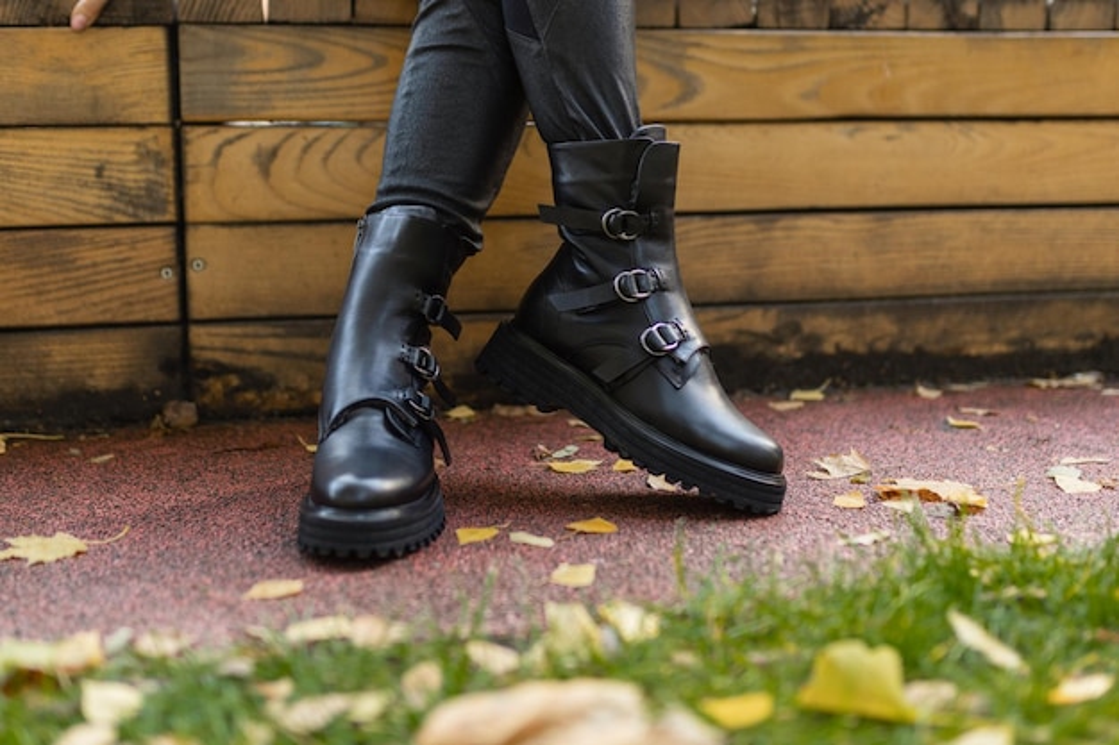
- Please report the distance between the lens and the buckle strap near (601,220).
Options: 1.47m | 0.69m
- 1.47m
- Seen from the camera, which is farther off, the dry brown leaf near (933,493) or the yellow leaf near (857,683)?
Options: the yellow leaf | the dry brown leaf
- the dry brown leaf
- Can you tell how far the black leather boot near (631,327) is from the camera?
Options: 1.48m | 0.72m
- 1.48m
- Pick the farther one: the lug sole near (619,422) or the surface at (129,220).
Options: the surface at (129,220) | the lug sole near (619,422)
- the surface at (129,220)
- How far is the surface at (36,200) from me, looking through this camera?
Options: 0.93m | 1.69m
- 1.69m
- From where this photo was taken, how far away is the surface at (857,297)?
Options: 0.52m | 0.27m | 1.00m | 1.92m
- 1.92m
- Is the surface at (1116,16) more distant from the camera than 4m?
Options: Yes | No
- No
